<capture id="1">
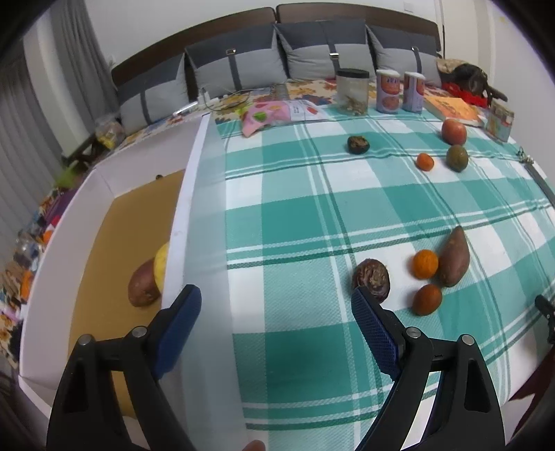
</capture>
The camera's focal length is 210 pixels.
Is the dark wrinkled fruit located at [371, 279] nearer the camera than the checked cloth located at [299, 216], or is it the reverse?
The dark wrinkled fruit is nearer the lens.

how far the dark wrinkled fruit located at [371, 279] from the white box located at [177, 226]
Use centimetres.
My estimate is 17.5 cm.

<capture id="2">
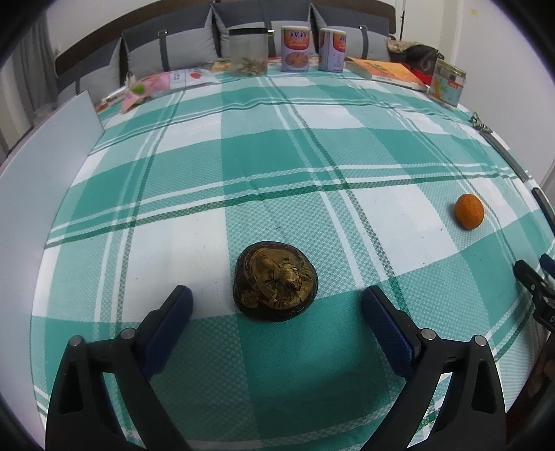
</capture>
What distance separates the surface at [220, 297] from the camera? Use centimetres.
That's 11.1 cm.

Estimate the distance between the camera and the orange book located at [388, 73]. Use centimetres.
The orange book located at [388, 73] sits about 38.5 cm away.

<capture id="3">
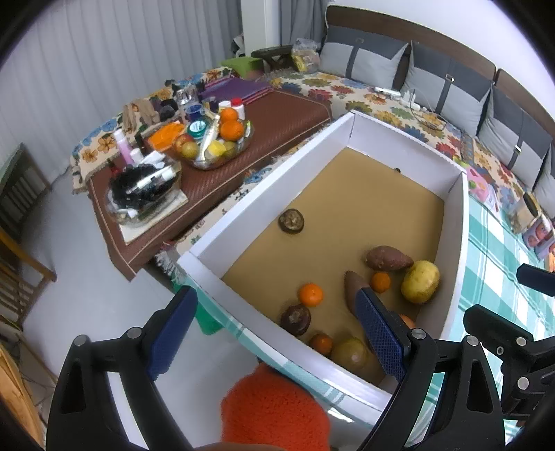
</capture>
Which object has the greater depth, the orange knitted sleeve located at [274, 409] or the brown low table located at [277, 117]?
The brown low table, by depth.

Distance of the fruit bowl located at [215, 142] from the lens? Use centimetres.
Roughly 51.5 cm from the viewpoint.

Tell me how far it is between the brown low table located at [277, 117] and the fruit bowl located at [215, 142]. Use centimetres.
About 33.4 cm apart.

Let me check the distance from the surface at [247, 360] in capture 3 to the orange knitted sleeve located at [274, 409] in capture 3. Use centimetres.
Around 87.4 cm, point to point.

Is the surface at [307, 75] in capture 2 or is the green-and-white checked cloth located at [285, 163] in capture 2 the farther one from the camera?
It would be the surface at [307, 75] in capture 2.

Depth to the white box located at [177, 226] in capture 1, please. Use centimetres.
It's roughly 15.8 cm from the lens.

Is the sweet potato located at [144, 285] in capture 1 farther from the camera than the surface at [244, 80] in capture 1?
No

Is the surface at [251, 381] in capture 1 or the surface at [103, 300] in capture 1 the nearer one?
Going with the surface at [251, 381] in capture 1.

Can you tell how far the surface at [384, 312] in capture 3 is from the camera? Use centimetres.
Around 8.3 cm.

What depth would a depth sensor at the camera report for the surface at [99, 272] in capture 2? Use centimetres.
It's roughly 11.8 cm from the lens.

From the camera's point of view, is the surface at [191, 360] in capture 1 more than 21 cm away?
No

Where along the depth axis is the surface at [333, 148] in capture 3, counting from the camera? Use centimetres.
Roughly 43.0 cm.

